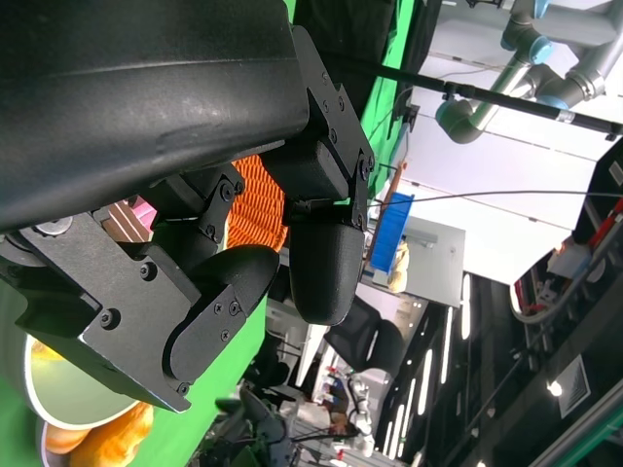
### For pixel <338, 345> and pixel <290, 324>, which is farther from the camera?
pixel <338, 345>

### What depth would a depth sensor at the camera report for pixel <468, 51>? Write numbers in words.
one hundred seventy-seven centimetres

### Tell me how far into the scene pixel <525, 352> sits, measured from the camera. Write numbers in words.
four hundred forty-eight centimetres

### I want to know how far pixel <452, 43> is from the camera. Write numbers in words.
one hundred seventy-six centimetres

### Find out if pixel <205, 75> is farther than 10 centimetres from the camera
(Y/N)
N

